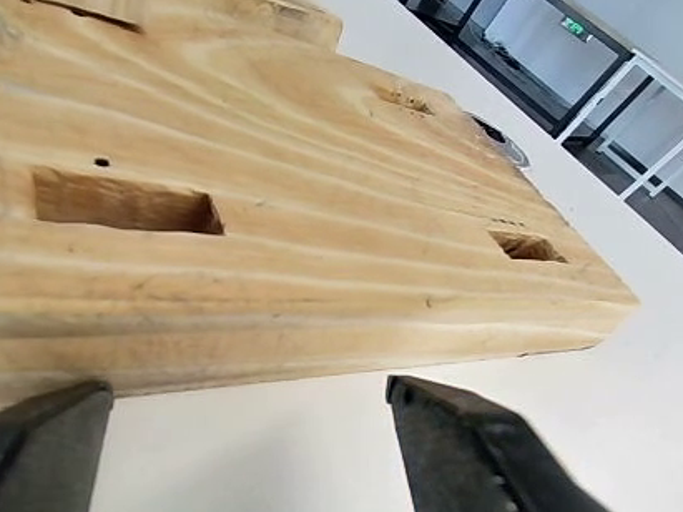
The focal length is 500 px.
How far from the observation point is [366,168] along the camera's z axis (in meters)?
0.171

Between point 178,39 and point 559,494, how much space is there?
15.4 centimetres

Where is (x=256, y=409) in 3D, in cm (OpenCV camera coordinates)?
(-2.1, 3.8, 12.0)

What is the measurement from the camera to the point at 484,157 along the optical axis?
0.250m

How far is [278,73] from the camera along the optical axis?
18.3cm

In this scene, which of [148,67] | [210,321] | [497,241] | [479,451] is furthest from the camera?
[497,241]

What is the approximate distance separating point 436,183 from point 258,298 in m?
0.115

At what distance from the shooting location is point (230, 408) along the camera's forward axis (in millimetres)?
116

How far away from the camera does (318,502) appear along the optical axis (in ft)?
0.361

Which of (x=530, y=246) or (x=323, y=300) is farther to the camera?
(x=530, y=246)

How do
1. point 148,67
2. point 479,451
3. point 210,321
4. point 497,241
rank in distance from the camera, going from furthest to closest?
point 497,241 → point 148,67 → point 210,321 → point 479,451

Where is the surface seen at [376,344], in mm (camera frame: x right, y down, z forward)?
(10, 25, 142)

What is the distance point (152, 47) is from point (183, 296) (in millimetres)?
89

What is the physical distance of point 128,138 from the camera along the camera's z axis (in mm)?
109

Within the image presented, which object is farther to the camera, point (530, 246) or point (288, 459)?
point (530, 246)

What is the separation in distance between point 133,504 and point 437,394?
6.1cm

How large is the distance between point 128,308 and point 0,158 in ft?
0.115

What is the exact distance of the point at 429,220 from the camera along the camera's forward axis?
0.172m

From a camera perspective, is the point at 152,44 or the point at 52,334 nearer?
the point at 52,334

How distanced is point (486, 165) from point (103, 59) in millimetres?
169

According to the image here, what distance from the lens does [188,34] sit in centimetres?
16.5

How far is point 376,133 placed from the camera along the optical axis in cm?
19.7

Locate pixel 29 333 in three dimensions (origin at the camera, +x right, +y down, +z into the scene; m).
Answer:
(-0.050, 0.012, 0.074)
